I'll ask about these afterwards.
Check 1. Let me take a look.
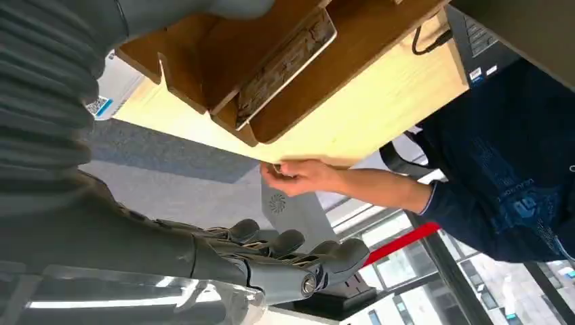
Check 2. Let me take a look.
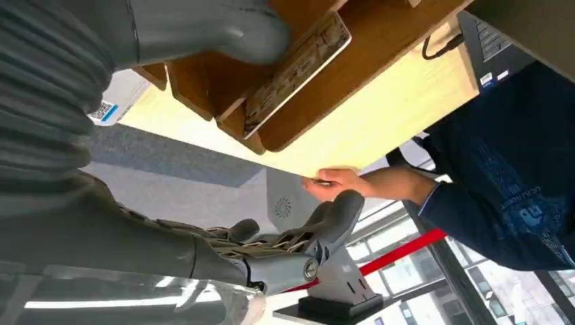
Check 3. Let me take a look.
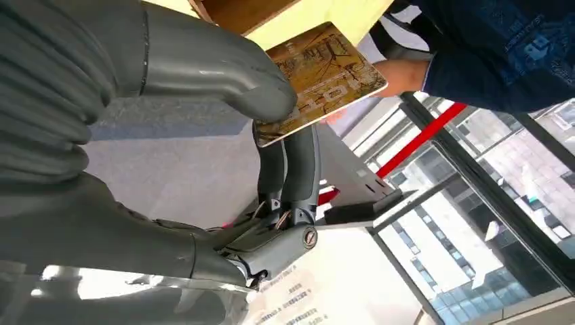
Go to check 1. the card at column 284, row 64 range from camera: 0.116 m.
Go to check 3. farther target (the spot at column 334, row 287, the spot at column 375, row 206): The spot at column 334, row 287.
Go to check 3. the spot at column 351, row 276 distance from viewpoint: 3.072 m.
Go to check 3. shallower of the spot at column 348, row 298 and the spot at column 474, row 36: The spot at column 474, row 36.
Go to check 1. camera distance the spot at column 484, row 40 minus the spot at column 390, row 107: -0.093 m.
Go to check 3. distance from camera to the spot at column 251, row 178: 2.942 m.
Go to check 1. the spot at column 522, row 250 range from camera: 0.553 m.
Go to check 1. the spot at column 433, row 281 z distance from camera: 2.985 m.
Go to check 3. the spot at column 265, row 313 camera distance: 3.125 m.
